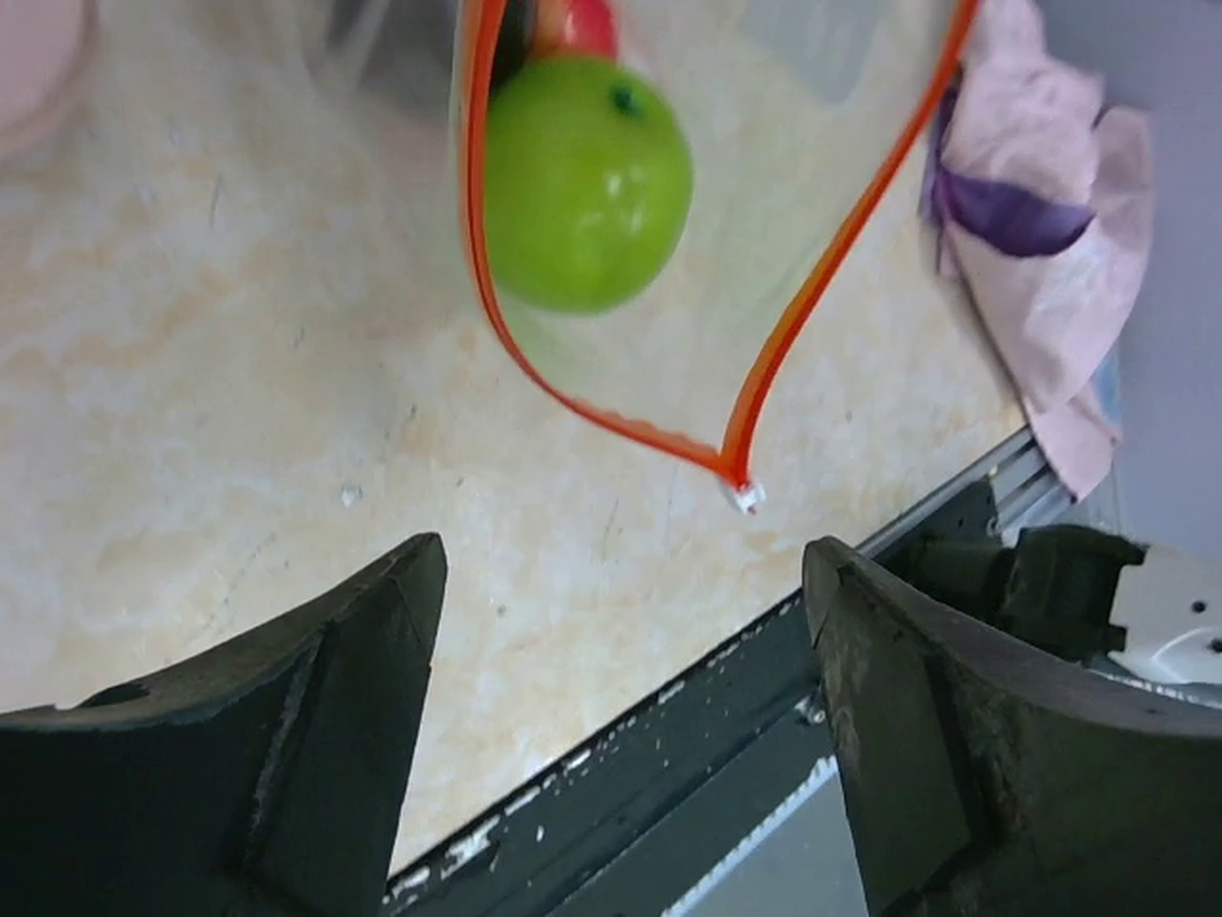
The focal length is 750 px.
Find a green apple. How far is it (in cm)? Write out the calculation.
Position in the image: (587, 157)
Edges: (589, 56), (589, 314)
Size in the image = 314 - 56 = 258 px
Actual size ≈ 7.9 cm
Distance from the camera = focal length · actual size / size in the image = 750 · 7.9 / 258 = 23.0 cm
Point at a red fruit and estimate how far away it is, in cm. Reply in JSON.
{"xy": [569, 27], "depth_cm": 24.2}
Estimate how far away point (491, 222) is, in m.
0.230
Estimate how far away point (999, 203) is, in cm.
50.1
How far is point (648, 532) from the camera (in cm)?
39.5
